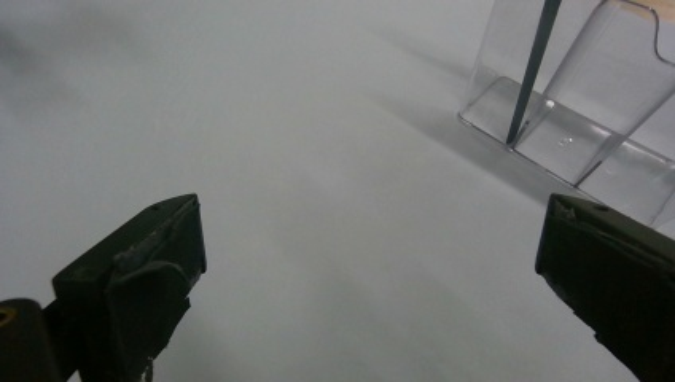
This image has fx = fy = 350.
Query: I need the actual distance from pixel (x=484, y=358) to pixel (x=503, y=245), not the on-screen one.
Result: around 61 millimetres
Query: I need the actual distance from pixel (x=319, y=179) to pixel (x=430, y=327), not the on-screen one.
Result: around 107 millimetres
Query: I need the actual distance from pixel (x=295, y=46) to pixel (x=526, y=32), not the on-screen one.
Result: around 181 millimetres
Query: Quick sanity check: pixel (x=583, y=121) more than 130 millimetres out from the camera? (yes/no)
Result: yes
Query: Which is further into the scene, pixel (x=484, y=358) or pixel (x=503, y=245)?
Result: pixel (x=503, y=245)
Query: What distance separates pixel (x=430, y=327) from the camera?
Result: around 171 millimetres
